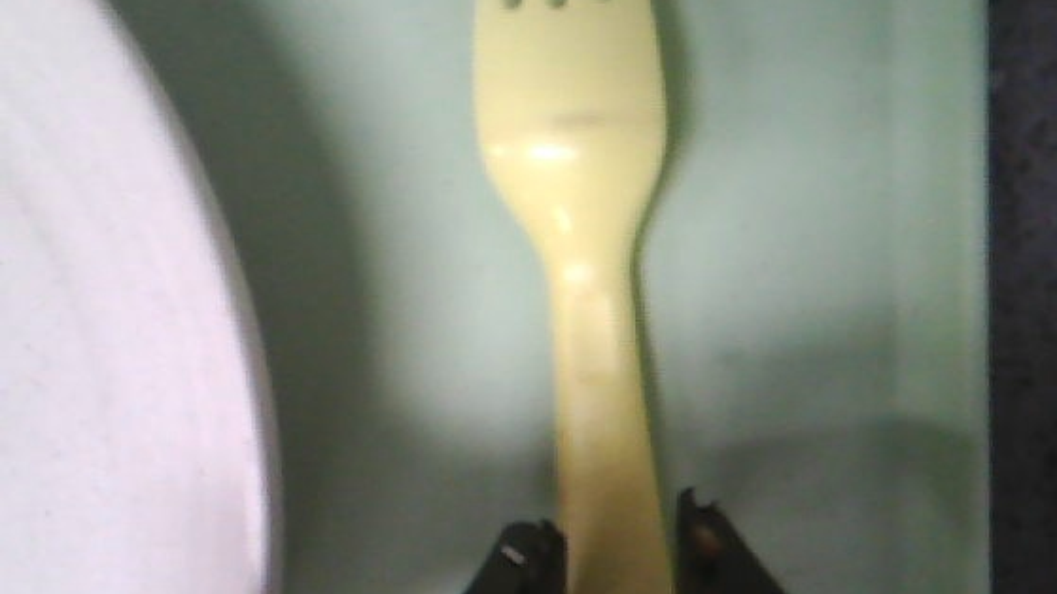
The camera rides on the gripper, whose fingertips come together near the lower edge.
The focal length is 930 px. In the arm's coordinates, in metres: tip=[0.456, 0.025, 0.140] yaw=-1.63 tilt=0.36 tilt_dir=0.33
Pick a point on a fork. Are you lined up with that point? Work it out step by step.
Fork: pixel (570, 80)
Where the gripper would land: (633, 565)
Offset right in the image ≈ -0.007 m
Offset up in the image ≈ 0.066 m
Image right, in the arm's axes = (cos(yaw), sin(yaw)) = (cos(-1.63), sin(-1.63)) = (-0.059, -0.998)
Image up, in the arm's axes = (-sin(yaw), cos(yaw)) = (0.998, -0.059)
Move = offset right · image right + offset up · image up = -0.007 · (-0.059, -0.998) + 0.066 · (0.998, -0.059) = (0.066, 0.003) m
Goal = tip + move = (0.456, 0.025) + (0.066, 0.003) = (0.522, 0.028) m
Length of the move = √(0.066² + 0.003²) = 0.066 m
Lined up (within 0.02 m)? 0.066 ≥ 0.02, so no
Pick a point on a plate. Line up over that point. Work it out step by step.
Plate: pixel (137, 454)
Where the gripper would land: (633, 565)
Offset right in the image ≈ -0.076 m
Offset up in the image ≈ 0.015 m
Image right, in the arm's axes = (cos(yaw), sin(yaw)) = (cos(-1.63), sin(-1.63)) = (-0.059, -0.998)
Image up, in the arm's axes = (-sin(yaw), cos(yaw)) = (0.998, -0.059)
Move = offset right · image right + offset up · image up = -0.076 · (-0.059, -0.998) + 0.015 · (0.998, -0.059) = (0.019, 0.075) m
Goal = tip + move = (0.456, 0.025) + (0.019, 0.075) = (0.475, 0.100) m
Length of the move = √(0.019² + 0.075²) = 0.077 m
Already lined up (within 0.02 m)? 0.077 ≥ 0.02, so no
